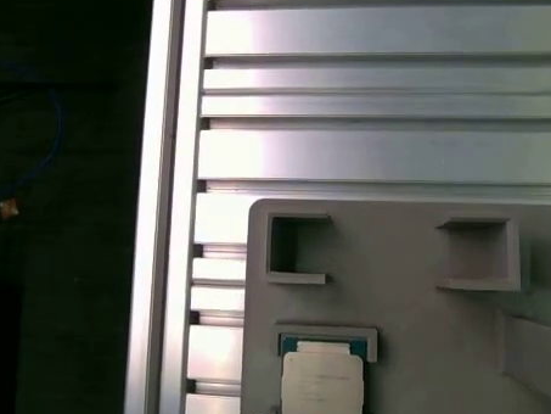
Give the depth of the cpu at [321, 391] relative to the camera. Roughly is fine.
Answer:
approx. 254 millimeters
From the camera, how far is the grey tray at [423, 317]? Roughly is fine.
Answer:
approx. 265 millimeters
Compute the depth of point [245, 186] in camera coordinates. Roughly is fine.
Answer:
approx. 296 millimeters
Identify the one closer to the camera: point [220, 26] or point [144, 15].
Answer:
point [220, 26]
